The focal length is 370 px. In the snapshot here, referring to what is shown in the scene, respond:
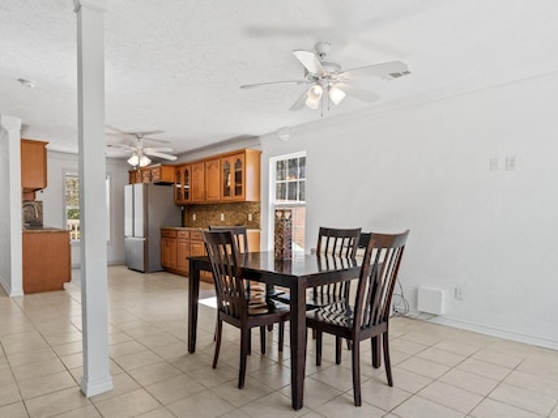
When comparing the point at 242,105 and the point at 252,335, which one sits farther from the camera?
the point at 242,105

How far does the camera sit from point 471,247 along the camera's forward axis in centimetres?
370

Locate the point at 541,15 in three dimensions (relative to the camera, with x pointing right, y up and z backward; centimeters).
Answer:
(174, 129, -251)

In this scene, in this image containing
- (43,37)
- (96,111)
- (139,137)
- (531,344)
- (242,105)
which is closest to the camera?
(96,111)

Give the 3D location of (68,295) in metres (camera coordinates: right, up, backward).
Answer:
(-2.87, -1.18, -4.96)

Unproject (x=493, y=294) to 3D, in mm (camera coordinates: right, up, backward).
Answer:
(2018, -808, -3533)

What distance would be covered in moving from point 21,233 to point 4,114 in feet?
5.14

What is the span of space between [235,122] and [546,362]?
424cm

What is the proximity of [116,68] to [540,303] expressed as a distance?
426 cm

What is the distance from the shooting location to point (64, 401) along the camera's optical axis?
2172 millimetres

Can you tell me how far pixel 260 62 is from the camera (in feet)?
10.4

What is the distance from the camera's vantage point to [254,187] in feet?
19.8

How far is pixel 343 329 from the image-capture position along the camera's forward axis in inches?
89.3

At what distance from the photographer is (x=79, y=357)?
9.34 feet

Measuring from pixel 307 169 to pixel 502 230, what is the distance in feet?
8.48

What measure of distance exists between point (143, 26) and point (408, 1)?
69.5 inches

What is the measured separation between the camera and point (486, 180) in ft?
11.8

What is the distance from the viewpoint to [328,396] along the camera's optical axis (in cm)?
230

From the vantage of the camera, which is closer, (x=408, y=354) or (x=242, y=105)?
(x=408, y=354)

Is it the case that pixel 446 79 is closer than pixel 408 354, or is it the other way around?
pixel 408 354

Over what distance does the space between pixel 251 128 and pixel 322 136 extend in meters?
1.10

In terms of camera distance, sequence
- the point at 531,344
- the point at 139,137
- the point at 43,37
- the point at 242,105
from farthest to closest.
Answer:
the point at 139,137, the point at 242,105, the point at 531,344, the point at 43,37

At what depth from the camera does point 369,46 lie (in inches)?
113
